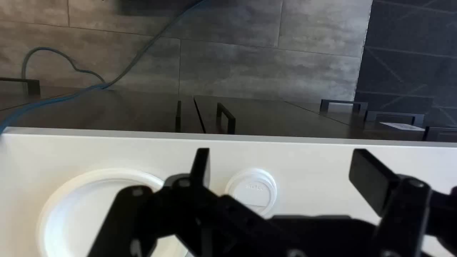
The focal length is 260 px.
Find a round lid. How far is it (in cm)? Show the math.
Location: (251, 186)
Edge pixels: (235, 175), (275, 201)
Size in pixels = sqrt((275 - 235)^2 + (201 - 175)^2) = 48 px
Physical size ≈ 8.6 cm
Distance = focal length * physical size / size in pixels = 260 * 8.6 / 48 = 46.6 cm
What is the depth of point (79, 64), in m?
1.191
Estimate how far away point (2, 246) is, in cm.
40.5
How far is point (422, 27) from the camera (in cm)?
138.3
